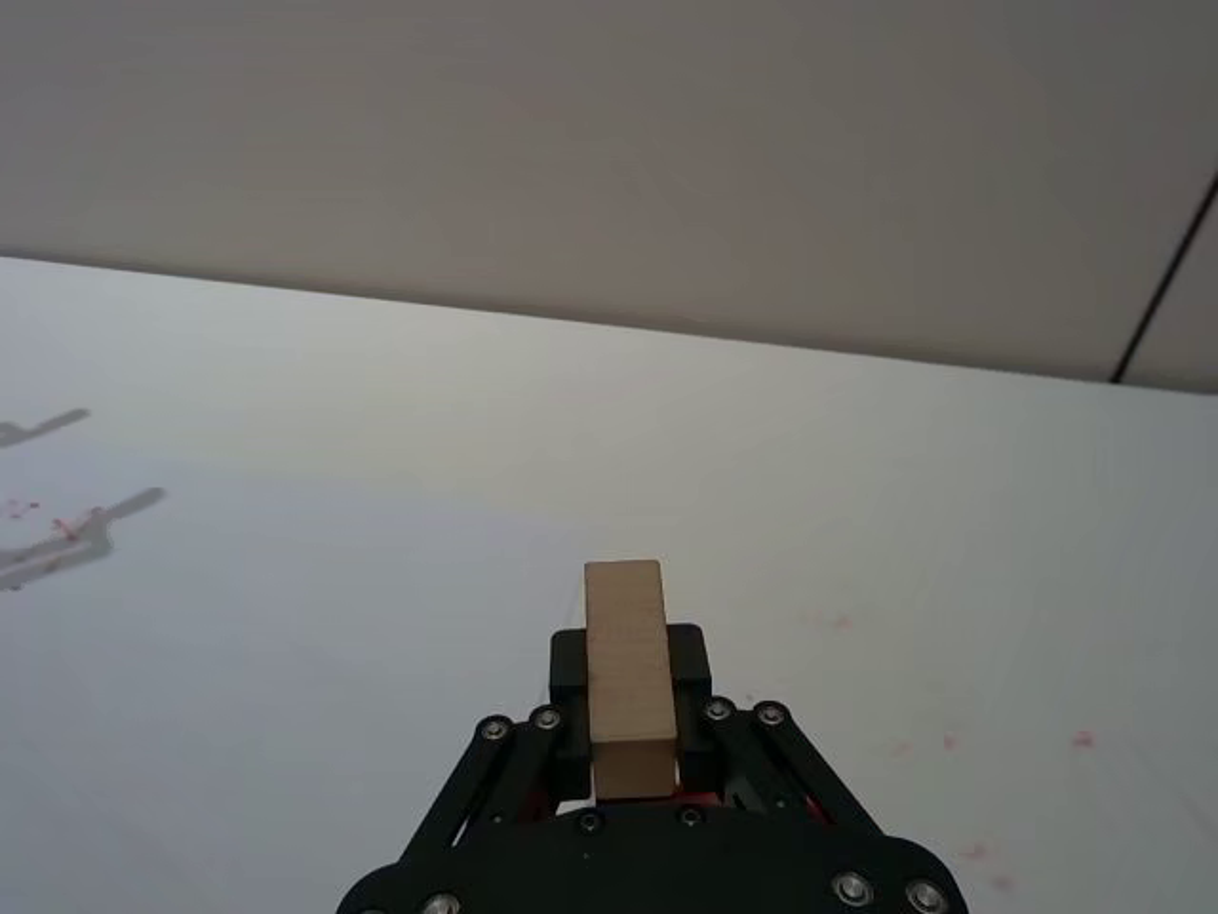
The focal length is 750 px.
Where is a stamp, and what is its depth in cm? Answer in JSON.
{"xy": [628, 650], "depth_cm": 15.7}
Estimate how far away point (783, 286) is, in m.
0.394
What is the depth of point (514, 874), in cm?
10.1
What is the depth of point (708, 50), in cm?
32.4
